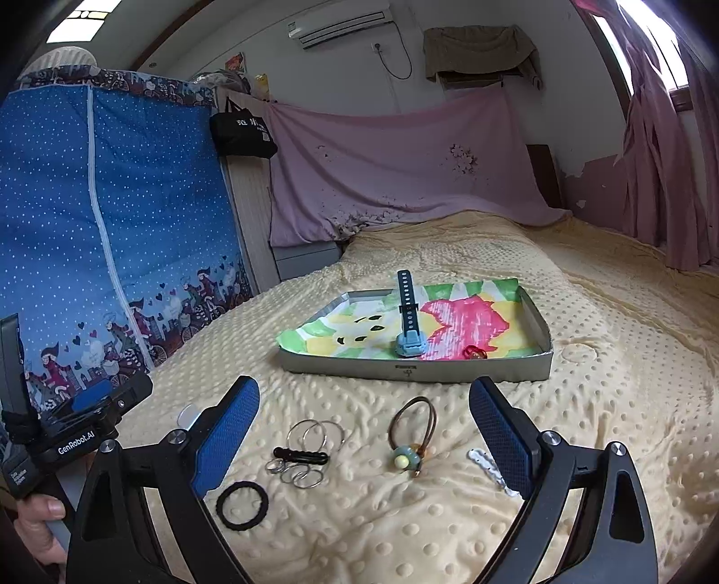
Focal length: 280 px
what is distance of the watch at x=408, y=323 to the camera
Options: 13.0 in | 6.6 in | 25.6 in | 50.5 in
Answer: 13.0 in
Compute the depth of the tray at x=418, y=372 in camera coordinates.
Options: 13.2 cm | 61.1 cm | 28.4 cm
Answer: 28.4 cm
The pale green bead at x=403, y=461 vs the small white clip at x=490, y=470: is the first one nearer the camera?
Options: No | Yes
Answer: No
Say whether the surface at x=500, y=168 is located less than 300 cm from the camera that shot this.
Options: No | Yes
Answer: Yes
